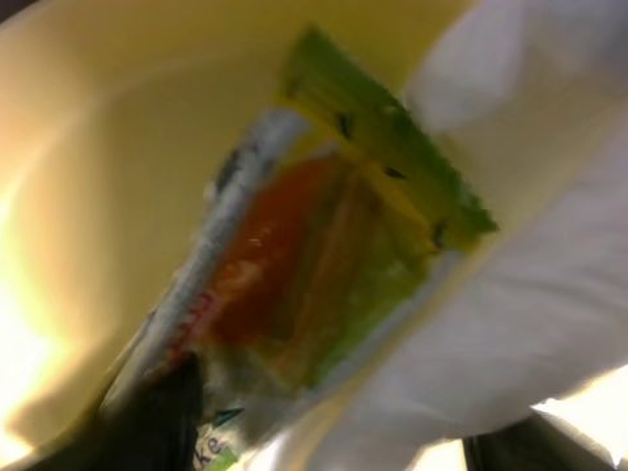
Prompt: How far is the plate at <54, 196> from point <52, 415>?
[1] 14 millimeters [2] 28 millimeters [3] 59 millimeters [4] 7 millimeters
Response: 3

Prompt: How far is the orange-and-green wrapper at <317, 262> from point <486, 55>?
[1] 73 millimeters [2] 50 millimeters [3] 108 millimeters
Response: 2

Prompt: How far is point <51, 435> from point <122, 35>?
[1] 53 millimeters [2] 102 millimeters [3] 197 millimeters [4] 28 millimeters
Response: 2

Prompt: How far is point <107, 305> from point <84, 270>?
Response: 10 millimeters.

Prompt: Which is at a greater distance from the camera, the orange-and-green wrapper at <317, 262> or point <51, 435>?
[1] the orange-and-green wrapper at <317, 262> [2] point <51, 435>
Response: 2

Prompt: Say which is more distant from the camera: point <486, 55> or point <84, 270>.
[1] point <84, 270> [2] point <486, 55>
Response: 1

Prompt: how far away is the plate at <54, 196> from the camera in this shot
[1] 97 millimeters [2] 65 millimeters
Response: 1

Prompt: Is point <122, 35> set back farther from the camera than point <107, 305>?
[1] No [2] Yes
Response: 1

